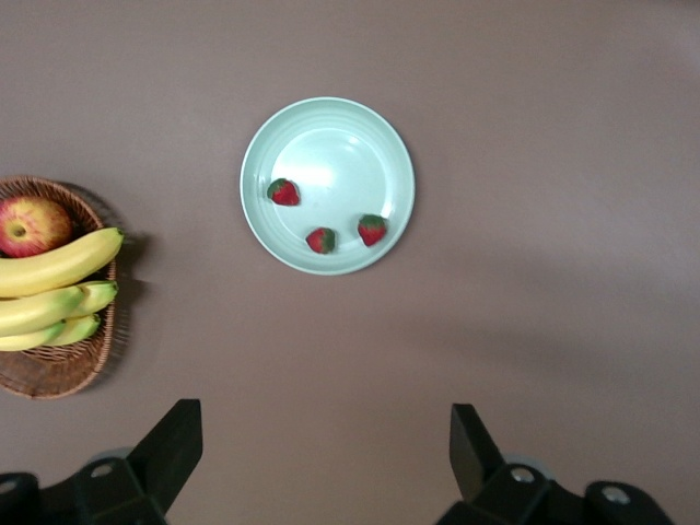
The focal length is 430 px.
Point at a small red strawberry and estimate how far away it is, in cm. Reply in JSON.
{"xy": [282, 191], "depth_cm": 47.9}
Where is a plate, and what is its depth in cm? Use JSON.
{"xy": [329, 144], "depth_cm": 49.4}
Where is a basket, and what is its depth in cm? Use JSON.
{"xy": [42, 372], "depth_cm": 55.0}
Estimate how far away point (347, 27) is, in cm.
47.8
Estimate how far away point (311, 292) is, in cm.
52.6
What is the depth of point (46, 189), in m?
0.493
